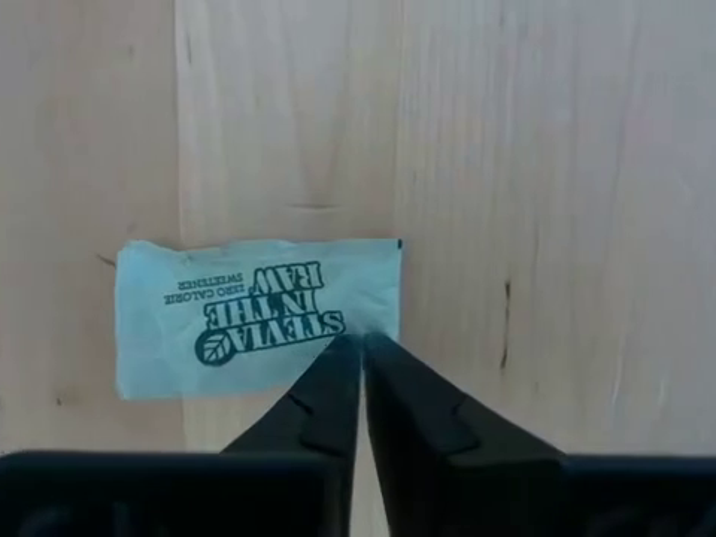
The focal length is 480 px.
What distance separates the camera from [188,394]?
100mm

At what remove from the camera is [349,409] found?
70 millimetres

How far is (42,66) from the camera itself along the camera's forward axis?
3.61 inches

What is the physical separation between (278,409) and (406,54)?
68mm

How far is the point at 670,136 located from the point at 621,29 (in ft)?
0.07

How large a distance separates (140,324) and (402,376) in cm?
5.5

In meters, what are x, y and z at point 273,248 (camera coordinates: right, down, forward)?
(-0.017, -0.004, 0.098)

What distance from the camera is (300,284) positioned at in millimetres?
98

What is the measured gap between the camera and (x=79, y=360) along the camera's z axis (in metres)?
0.10

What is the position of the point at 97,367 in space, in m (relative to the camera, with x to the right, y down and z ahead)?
(-0.058, 0.022, 0.102)

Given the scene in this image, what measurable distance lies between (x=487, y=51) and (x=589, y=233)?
4.0 centimetres

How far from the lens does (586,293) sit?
0.10m

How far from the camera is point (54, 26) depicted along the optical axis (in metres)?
0.09

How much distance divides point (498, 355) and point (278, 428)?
55 millimetres

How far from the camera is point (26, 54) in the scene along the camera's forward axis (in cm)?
9.1

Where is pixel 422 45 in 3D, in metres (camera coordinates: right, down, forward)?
(0.012, -0.042, 0.092)

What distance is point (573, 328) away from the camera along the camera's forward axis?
0.331ft
